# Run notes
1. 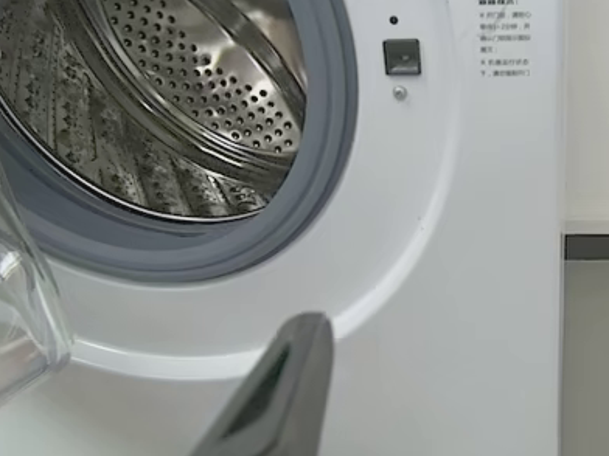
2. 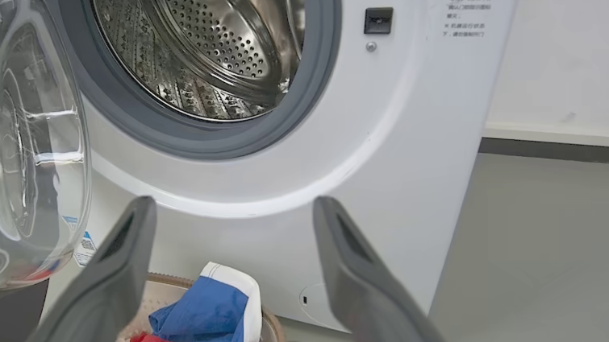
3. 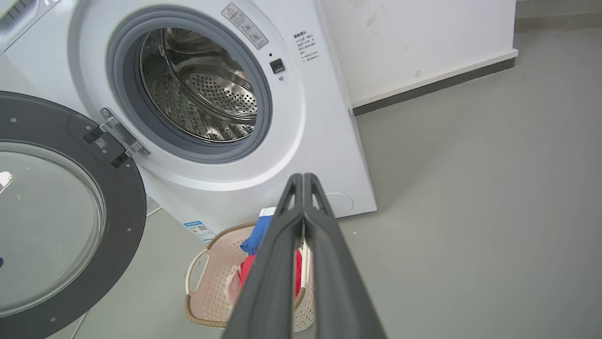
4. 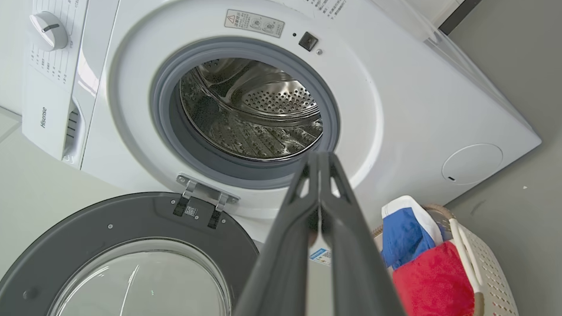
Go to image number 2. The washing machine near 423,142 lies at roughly 15.9 inches from the camera.
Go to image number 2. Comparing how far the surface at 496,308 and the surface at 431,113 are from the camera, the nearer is the surface at 431,113.
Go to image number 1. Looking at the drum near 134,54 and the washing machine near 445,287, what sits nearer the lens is the washing machine.
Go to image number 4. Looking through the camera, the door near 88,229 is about 21.9 inches away.
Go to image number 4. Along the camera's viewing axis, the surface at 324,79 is 18.1 inches out.
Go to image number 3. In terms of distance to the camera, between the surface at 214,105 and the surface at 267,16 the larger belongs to the surface at 214,105.
